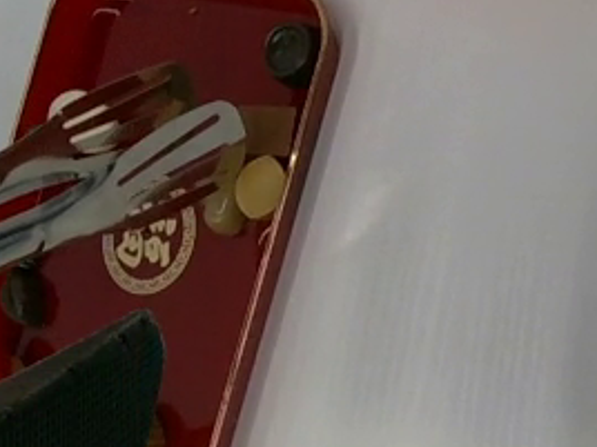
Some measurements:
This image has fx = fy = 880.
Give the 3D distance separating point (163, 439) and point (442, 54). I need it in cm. 20 cm
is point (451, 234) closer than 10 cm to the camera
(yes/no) no
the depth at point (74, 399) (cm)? 12 cm
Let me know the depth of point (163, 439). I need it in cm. 39 cm
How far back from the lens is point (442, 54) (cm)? 35 cm
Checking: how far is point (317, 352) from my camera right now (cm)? 36 cm
